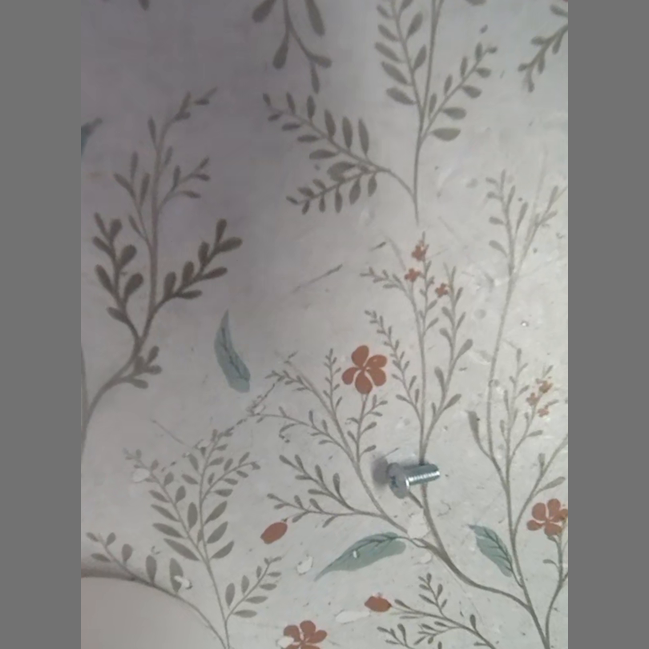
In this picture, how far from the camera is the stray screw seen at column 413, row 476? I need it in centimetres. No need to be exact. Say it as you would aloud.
seventeen centimetres
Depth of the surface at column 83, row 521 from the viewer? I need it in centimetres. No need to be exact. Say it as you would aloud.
sixteen centimetres
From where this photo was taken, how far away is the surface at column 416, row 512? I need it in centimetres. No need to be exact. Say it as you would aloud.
eighteen centimetres
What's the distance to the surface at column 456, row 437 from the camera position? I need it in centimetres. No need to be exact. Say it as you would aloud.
eighteen centimetres
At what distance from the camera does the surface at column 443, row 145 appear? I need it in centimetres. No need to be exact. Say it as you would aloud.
sixteen centimetres
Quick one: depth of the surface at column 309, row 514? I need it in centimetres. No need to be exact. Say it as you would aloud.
eighteen centimetres
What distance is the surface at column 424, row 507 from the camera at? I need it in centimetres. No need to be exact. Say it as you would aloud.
eighteen centimetres
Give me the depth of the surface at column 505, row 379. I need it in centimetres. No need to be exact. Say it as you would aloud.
eighteen centimetres
